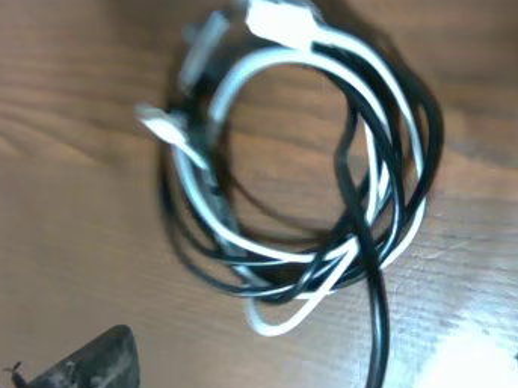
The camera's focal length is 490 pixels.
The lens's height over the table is 19.4 centimetres.
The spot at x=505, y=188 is 0.0 centimetres above the table.
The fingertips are 11.2 centimetres off the table.
